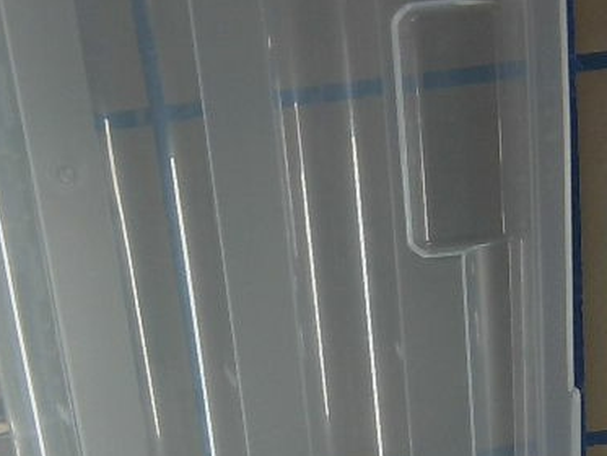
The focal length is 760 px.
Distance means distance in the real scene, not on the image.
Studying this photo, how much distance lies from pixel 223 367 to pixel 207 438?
0.162ft

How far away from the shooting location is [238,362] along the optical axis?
0.467 m

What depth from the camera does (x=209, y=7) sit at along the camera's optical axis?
43.0 centimetres

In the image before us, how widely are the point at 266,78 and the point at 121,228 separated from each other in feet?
0.400

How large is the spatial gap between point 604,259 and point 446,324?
10.5cm

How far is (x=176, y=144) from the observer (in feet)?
1.449

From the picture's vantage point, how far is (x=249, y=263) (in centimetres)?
45.6

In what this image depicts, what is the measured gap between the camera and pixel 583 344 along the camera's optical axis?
0.478 m

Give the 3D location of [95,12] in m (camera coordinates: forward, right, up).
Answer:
(0.427, -0.116, 0.120)

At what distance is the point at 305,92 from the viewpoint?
441 millimetres

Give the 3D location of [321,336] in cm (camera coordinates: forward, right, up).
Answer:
(46.7, 1.1, -6.7)

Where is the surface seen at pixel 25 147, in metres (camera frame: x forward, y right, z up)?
(0.436, -0.160, 0.046)

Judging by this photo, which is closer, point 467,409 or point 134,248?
point 134,248

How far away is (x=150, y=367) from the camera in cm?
46.4

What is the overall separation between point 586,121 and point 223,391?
27.4cm

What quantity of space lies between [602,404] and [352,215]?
0.208m

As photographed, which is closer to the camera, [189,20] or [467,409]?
[189,20]

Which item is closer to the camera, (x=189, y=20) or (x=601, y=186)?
(x=189, y=20)

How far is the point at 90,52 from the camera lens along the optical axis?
16.94 inches

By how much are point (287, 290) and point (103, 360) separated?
0.397 feet

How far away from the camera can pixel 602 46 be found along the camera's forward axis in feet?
1.465
